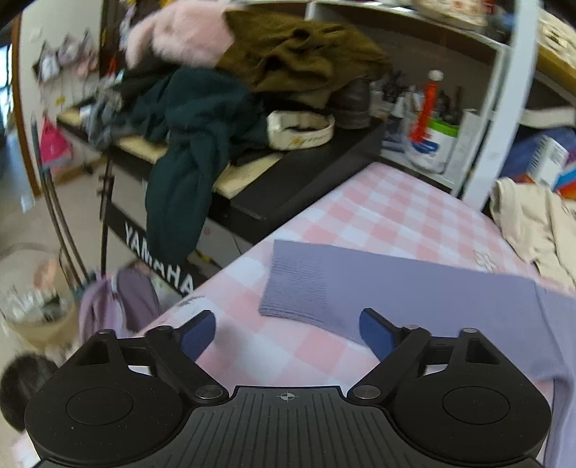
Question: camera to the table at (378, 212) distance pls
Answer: 30.0 centimeters.

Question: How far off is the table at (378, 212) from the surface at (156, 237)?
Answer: 25.3 centimeters.

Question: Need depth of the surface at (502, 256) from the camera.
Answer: 28.3 centimeters.

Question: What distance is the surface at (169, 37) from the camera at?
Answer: 27.3 centimeters.

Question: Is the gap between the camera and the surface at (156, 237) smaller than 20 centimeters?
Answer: Nope.

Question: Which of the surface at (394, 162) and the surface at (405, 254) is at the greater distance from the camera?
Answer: The surface at (394, 162).

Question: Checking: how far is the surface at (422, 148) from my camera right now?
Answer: 43.5 centimeters.

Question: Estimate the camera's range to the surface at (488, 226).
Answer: 33.8 centimeters.

